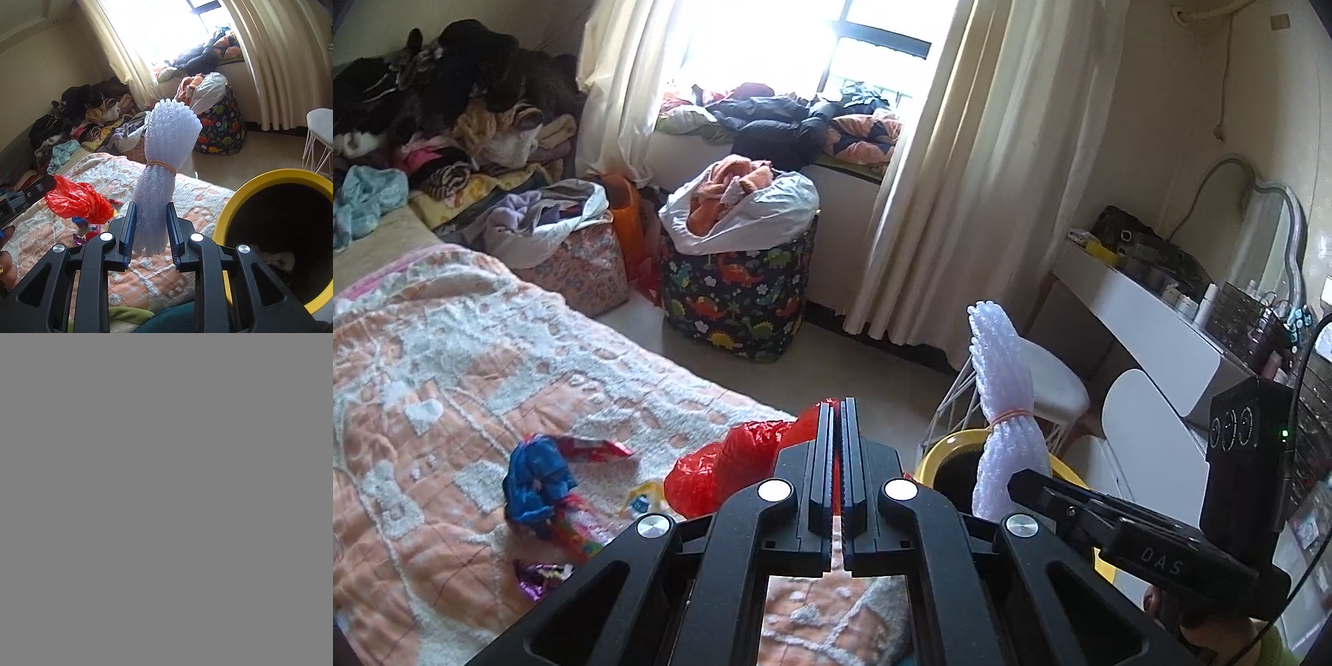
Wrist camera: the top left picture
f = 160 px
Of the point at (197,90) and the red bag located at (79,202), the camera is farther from the point at (197,90).
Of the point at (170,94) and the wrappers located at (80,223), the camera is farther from the point at (170,94).
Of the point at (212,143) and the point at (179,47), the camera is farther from the point at (179,47).
